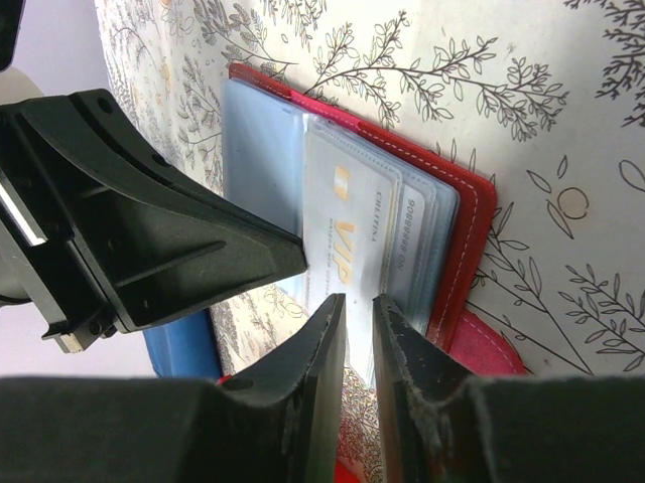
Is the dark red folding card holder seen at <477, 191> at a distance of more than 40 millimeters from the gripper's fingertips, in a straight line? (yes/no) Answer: Yes
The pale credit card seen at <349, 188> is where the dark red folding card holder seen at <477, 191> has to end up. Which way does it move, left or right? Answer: Left
